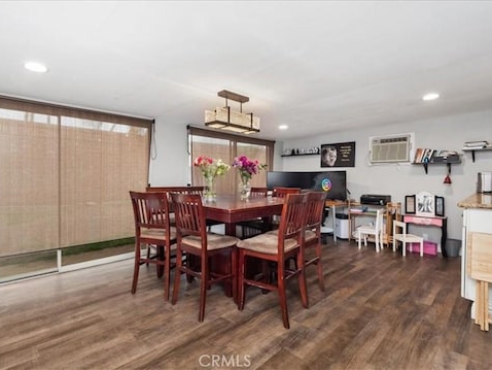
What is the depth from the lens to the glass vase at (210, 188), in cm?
309.5
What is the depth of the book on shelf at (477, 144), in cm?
382.6
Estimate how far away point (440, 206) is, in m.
4.262
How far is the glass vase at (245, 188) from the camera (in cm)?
326.0
